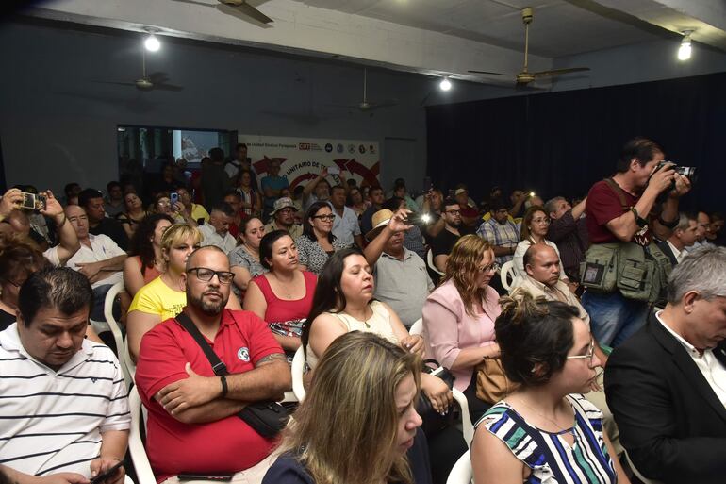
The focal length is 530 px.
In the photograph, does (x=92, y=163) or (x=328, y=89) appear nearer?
(x=92, y=163)

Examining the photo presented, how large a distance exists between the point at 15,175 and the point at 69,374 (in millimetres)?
7808

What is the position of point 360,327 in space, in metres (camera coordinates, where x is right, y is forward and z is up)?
(-0.01, 2.35, -0.38)

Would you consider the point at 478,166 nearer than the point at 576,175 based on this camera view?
No

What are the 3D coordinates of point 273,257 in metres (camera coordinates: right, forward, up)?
(-0.53, 3.16, -0.09)

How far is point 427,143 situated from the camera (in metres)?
12.2

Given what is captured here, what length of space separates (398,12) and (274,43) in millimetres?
1594

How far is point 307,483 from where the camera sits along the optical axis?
3.72 ft

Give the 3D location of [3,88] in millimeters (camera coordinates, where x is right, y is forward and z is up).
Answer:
(-5292, 7812, 2261)

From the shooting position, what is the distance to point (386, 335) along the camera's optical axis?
2441 mm

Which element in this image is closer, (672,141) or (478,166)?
(672,141)

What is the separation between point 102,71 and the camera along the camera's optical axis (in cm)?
845

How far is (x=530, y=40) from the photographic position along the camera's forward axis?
788 cm

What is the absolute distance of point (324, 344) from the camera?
221 centimetres

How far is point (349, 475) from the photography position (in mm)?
1156

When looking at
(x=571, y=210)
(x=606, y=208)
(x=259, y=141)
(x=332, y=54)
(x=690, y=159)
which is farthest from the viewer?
(x=259, y=141)

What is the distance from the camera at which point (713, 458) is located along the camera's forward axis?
155 cm

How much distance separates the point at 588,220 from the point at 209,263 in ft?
6.54

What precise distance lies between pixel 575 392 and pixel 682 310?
53cm

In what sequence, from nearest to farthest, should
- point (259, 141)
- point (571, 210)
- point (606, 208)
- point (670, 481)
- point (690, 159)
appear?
1. point (670, 481)
2. point (606, 208)
3. point (571, 210)
4. point (690, 159)
5. point (259, 141)

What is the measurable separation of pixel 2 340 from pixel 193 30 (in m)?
4.41

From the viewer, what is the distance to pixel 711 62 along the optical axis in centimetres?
762

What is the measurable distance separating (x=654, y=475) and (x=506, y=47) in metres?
7.77
